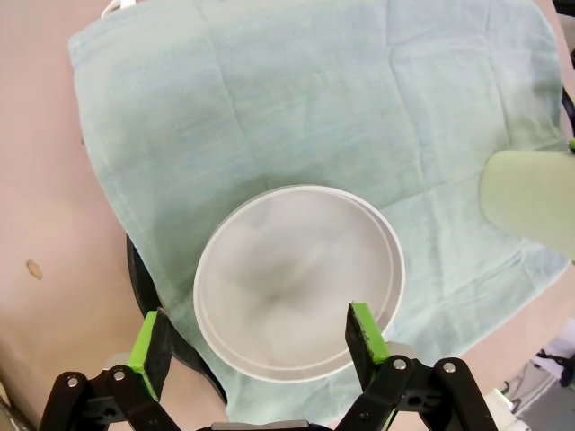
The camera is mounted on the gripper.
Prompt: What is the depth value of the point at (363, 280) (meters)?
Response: I'd estimate 0.190 m.

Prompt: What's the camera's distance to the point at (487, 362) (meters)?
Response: It's about 0.305 m away.

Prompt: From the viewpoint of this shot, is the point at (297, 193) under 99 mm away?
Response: no

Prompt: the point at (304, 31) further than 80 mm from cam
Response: yes

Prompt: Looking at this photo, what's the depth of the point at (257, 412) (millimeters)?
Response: 220 mm from the camera.

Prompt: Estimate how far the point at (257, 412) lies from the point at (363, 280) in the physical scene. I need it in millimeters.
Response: Somewhere around 133 mm.

